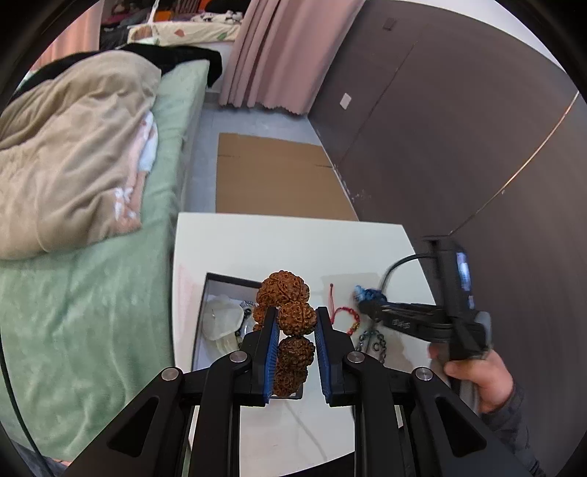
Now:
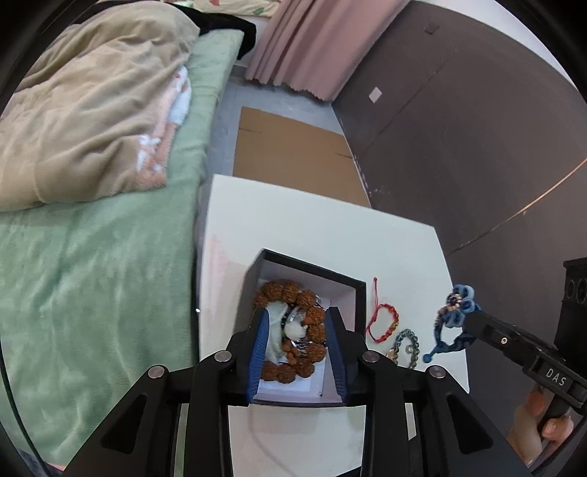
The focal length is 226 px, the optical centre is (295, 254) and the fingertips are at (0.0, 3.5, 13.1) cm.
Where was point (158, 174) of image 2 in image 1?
[133, 220]
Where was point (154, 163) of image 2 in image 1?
[129, 210]
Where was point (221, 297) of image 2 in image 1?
[188, 313]
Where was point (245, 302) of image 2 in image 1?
[201, 316]
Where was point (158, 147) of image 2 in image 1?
[131, 195]
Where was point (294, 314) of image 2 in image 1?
[247, 323]
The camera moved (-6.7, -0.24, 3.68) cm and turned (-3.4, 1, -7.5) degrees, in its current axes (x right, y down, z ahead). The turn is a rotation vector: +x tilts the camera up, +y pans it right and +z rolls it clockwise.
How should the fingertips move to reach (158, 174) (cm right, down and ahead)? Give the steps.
In image 1: (133, 220)
Lens distortion: too large to triangulate
Estimated depth: about 21.2 cm
Right of the camera: about -15.7 cm
Down from the camera: about -9.2 cm
Offset = (right, down, depth) - fingertips = (-15.7, -9.2, 21.2) - (0.0, 3.5, 13.1) = (-15.7, -12.7, 8.1) cm
Between the fingers? no
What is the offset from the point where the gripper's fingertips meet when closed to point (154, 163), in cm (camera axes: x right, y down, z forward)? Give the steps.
In image 1: (129, 210)
Lens distortion: too large to triangulate
Estimated depth: about 21.0 cm
Right of the camera: about -16.4 cm
Down from the camera: about -10.7 cm
Offset = (right, down, depth) - fingertips = (-16.4, -10.7, 21.0) - (0.0, 3.5, 13.1) = (-16.4, -14.2, 7.9) cm
Between the fingers? no
